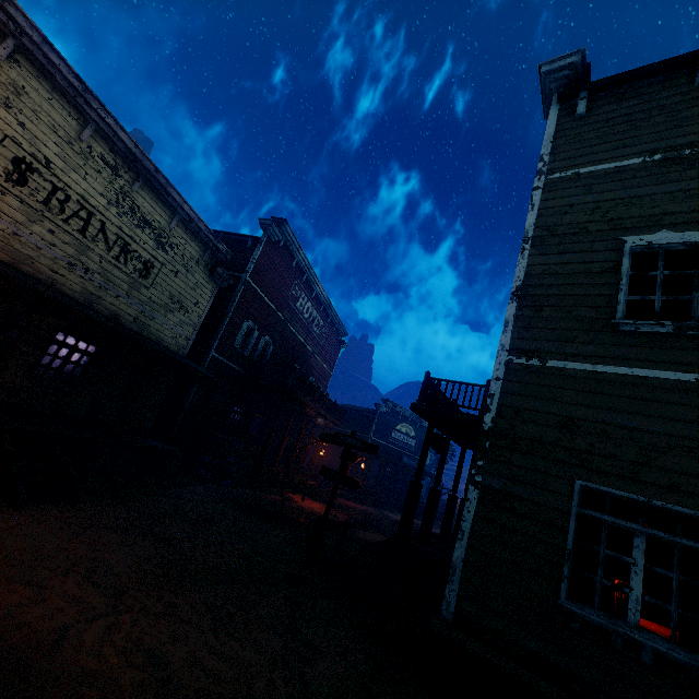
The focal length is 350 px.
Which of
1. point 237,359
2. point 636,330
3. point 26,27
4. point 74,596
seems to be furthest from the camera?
point 237,359

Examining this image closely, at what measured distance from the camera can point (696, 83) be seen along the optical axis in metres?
6.16

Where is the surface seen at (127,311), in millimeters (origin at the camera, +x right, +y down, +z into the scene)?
(-7219, -1224, 11352)

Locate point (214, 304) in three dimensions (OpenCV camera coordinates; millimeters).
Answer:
(-6410, -2154, 16609)

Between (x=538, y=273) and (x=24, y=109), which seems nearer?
(x=538, y=273)

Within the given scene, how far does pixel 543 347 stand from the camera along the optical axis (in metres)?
5.68

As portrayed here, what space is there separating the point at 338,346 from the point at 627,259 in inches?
1033

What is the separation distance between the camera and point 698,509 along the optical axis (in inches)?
159

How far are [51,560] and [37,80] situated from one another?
10.1 meters

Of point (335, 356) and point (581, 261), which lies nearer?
point (581, 261)

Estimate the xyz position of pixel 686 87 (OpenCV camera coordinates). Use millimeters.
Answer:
(6048, -4695, 6273)

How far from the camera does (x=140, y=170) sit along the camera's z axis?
1055 cm

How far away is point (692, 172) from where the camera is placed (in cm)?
562

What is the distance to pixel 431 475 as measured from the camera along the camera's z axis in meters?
35.0

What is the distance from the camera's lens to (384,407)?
108 feet

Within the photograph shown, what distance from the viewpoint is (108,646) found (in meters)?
3.75

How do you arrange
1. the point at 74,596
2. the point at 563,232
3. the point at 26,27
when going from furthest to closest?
the point at 26,27
the point at 563,232
the point at 74,596

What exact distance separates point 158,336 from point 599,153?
1359 cm

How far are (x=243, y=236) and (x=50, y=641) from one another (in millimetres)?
16640

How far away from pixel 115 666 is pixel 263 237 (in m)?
16.6

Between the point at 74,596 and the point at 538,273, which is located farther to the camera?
the point at 538,273

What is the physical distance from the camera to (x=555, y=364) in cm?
548

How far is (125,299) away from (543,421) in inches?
473
